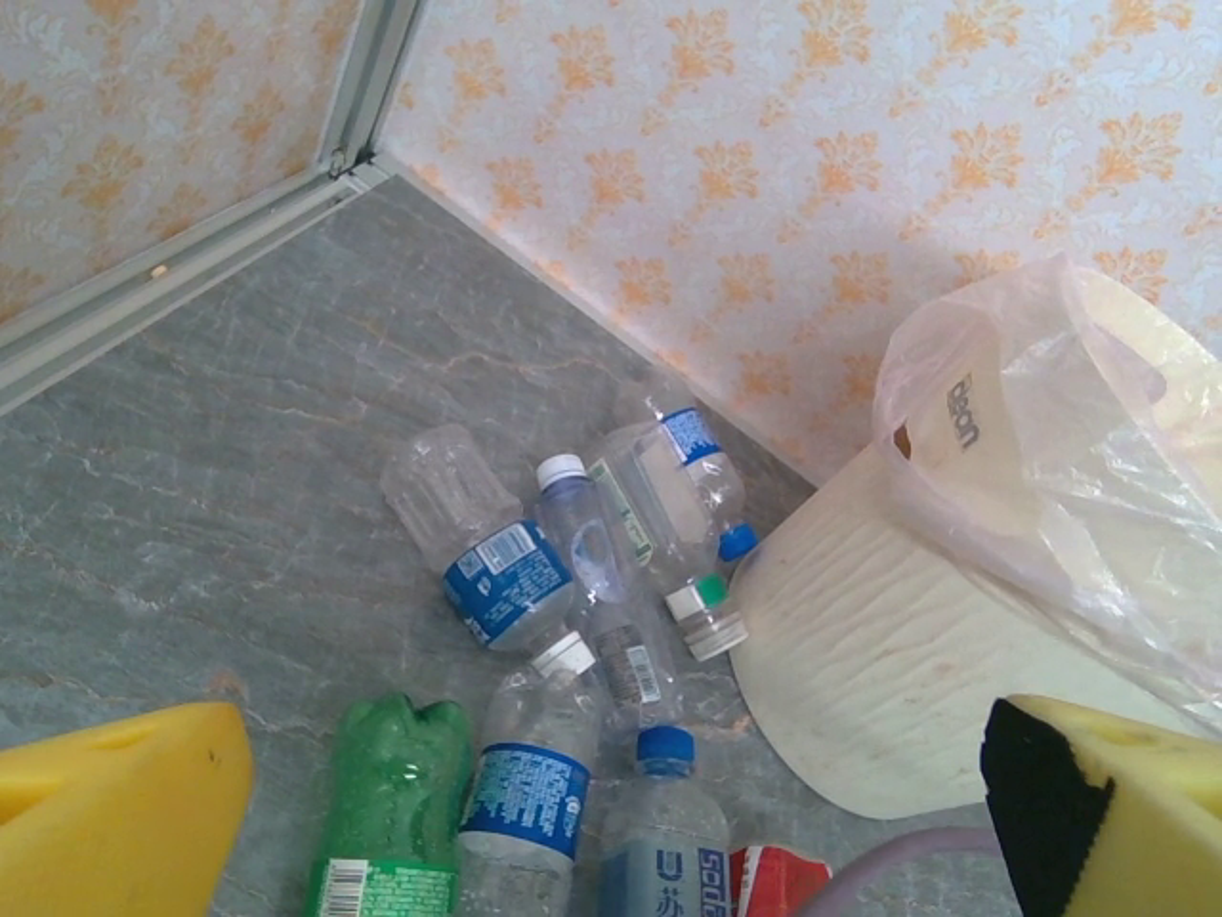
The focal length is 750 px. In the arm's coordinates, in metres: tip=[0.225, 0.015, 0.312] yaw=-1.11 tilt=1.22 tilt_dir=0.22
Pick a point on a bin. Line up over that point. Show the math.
Bin: at (898, 650)
Where the gripper would land: below the image
Error right in the image ~ 0.286 m
Error up in the image ~ 0.151 m
Image right, in the arm's axes = (cos(yaw), sin(yaw)) = (cos(-1.11), sin(-1.11)) = (0.445, -0.896)
Image up, in the arm's axes = (-sin(yaw), cos(yaw)) = (0.896, 0.445)
Move = error right * image right + error up * image up = 0.286 * (0.445, -0.896) + 0.151 * (0.896, 0.445) = (0.263, -0.189) m
Goal = tip + move = (0.225, 0.015) + (0.263, -0.189) = (0.488, -0.174) m
Distance to move = sqrt(0.263**2 + (-0.189)**2) = 0.324 m
Lined up to begin with (within 0.02 m)? 0.324 >= 0.02, so no
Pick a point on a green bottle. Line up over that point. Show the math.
Green bottle: at (392, 803)
Where the gripper would land: below the image
Error right in the image ~ 0.045 m
Error up in the image ~ 0.057 m
Image right, in the arm's axes = (cos(yaw), sin(yaw)) = (cos(-1.11), sin(-1.11)) = (0.445, -0.896)
Image up, in the arm's axes = (-sin(yaw), cos(yaw)) = (0.896, 0.445)
Move = error right * image right + error up * image up = 0.045 * (0.445, -0.896) + 0.057 * (0.896, 0.445) = (0.071, -0.015) m
Goal = tip + move = (0.225, 0.015) + (0.071, -0.015) = (0.296, 0.000) m
Distance to move = sqrt(0.071**2 + (-0.015)**2) = 0.073 m
Lined up to begin with (within 0.02 m)? 0.073 >= 0.02, so no
